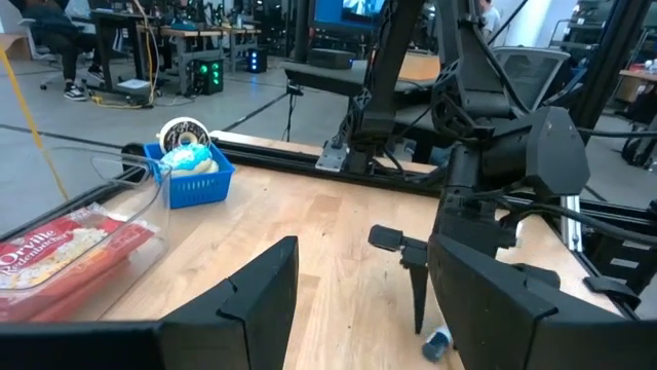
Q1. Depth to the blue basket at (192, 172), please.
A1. 1.6 ft.

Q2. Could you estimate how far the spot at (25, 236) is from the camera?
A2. 1.1 ft.

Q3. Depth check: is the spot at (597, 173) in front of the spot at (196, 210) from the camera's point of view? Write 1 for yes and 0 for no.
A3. 0

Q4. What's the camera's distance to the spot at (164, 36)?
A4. 12.9 ft.

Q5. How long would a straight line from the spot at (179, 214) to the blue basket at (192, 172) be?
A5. 0.2 ft.

